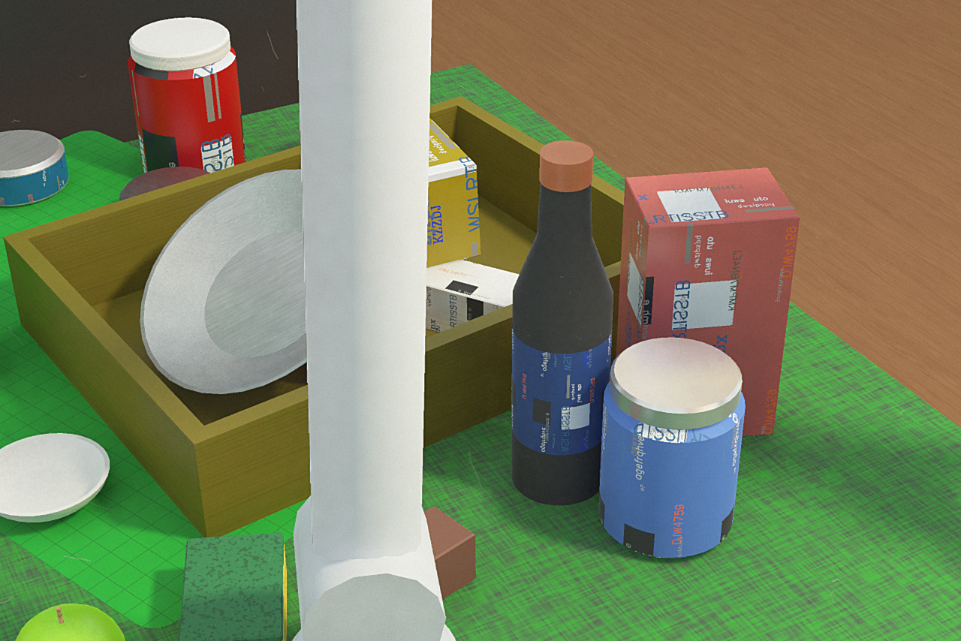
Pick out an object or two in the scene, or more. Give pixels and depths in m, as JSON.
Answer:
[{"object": "plate", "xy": [231, 290], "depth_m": 1.087}, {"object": "box", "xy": [712, 272], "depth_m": 0.944}]

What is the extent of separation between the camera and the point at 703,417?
0.861 metres

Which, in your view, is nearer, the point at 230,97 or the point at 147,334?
the point at 147,334

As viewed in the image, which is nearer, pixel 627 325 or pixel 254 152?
pixel 627 325

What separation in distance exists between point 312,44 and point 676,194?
1.315 feet

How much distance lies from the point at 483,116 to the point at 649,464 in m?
0.465

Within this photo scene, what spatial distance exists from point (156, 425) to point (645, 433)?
11.84 inches

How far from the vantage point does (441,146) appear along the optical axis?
1121mm

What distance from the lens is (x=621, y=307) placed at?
1.019m

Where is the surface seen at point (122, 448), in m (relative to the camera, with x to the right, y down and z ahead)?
(-0.236, 0.084, 1.012)

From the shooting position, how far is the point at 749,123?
280.0 cm

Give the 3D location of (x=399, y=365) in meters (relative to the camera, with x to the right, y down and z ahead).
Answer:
(-0.036, 0.020, 0.682)

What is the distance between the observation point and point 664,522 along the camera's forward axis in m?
0.897

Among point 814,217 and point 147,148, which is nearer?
point 147,148

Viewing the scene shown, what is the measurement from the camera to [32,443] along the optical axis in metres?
0.989

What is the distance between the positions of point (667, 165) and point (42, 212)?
5.097ft

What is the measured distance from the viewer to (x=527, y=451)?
948 millimetres

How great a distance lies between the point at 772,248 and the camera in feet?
3.084
